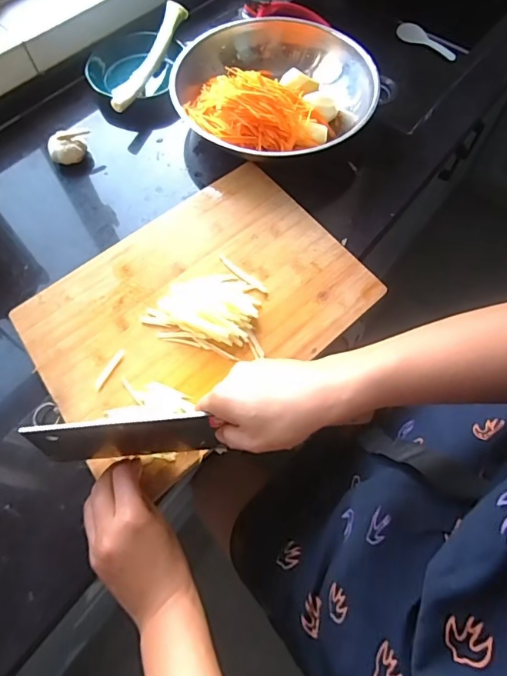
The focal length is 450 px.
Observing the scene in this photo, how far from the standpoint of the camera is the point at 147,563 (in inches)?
16.51

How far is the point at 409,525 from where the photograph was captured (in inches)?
15.88

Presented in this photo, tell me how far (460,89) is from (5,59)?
739mm

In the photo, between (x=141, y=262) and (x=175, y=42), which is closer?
(x=141, y=262)

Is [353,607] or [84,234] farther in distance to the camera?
[84,234]

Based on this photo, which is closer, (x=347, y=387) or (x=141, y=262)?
(x=347, y=387)

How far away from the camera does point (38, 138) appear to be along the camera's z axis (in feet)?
2.30

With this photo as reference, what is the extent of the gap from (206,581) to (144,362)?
32.77 inches

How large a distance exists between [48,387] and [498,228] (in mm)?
1222

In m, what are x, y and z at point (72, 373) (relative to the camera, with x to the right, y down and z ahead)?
(-0.199, 0.027, 0.526)

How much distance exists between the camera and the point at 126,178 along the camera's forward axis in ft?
2.07

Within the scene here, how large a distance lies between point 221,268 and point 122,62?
1.549 ft

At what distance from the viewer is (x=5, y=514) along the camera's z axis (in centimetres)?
50.1

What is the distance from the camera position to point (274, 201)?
595mm

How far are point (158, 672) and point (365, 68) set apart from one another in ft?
2.40

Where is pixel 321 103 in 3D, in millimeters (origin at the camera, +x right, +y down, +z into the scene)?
(105, -366, 627)

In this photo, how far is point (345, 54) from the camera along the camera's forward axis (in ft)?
2.12

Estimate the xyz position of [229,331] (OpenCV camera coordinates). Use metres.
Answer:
(-0.026, -0.018, 0.519)

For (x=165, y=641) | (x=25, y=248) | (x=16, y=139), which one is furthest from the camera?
(x=16, y=139)

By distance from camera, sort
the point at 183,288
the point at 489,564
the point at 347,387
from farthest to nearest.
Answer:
the point at 183,288, the point at 347,387, the point at 489,564

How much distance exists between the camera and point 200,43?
2.132ft

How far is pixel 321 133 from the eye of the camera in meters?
0.62

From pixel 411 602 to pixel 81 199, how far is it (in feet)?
1.91
